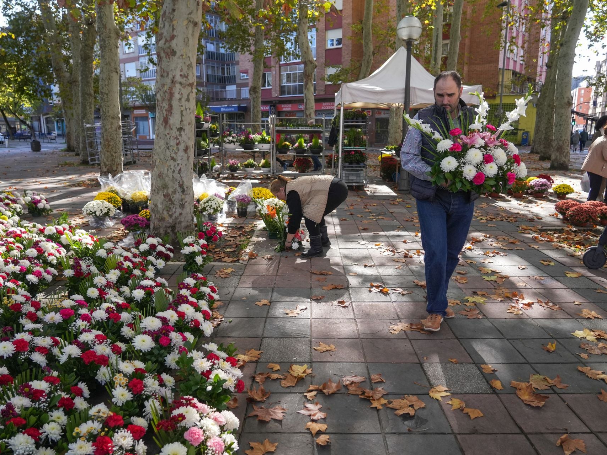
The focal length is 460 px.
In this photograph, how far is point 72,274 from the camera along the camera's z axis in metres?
4.39

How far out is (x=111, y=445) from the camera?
210 centimetres

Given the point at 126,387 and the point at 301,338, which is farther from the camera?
the point at 301,338

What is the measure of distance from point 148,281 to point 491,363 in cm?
296

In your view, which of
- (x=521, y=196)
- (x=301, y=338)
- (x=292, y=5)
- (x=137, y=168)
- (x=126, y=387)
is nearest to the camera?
(x=126, y=387)

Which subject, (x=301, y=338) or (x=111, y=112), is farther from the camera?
(x=111, y=112)

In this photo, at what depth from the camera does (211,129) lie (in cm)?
1375

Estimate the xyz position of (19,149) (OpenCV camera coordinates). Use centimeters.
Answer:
(-2300, -630, 3723)

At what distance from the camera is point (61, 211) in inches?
380

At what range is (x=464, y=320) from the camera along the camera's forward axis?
4.19 m

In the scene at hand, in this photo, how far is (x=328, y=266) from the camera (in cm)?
582

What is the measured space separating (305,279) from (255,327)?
1.36 meters

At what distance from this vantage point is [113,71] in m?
12.6

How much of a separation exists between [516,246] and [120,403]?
605cm

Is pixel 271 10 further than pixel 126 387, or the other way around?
pixel 271 10

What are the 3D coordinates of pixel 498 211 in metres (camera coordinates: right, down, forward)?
(4.16, -0.34, 9.73)

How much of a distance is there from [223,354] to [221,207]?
17.3ft

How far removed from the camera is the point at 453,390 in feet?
10.1

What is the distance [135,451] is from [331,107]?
128ft

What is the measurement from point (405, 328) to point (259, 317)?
4.38 feet

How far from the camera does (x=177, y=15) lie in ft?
19.0

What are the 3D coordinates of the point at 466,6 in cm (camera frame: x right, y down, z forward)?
(1357, -1841, 3805)

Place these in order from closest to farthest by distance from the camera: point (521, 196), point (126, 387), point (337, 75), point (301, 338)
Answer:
1. point (126, 387)
2. point (301, 338)
3. point (521, 196)
4. point (337, 75)
